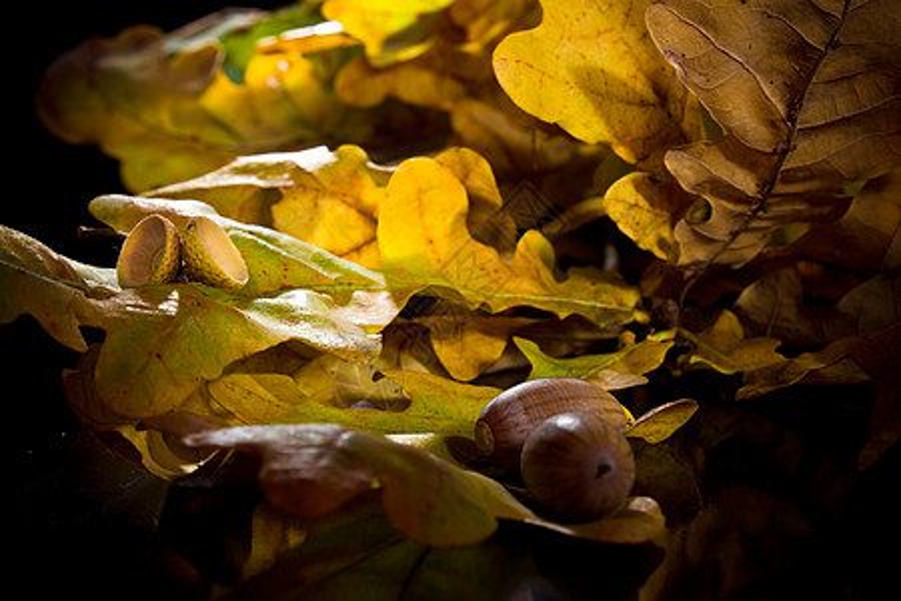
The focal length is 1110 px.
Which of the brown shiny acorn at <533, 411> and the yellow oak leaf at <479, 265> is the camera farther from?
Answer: Looks like the yellow oak leaf.
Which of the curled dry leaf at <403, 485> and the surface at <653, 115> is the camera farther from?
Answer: Looks like the surface at <653, 115>.
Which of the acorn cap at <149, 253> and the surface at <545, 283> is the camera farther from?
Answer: Looks like the surface at <545, 283>.
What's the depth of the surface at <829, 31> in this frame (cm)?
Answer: The depth is 19.1 centimetres.
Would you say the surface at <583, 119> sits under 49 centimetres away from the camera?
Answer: Yes.
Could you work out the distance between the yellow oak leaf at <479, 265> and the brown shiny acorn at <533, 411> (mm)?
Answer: The distance is about 50 millimetres.
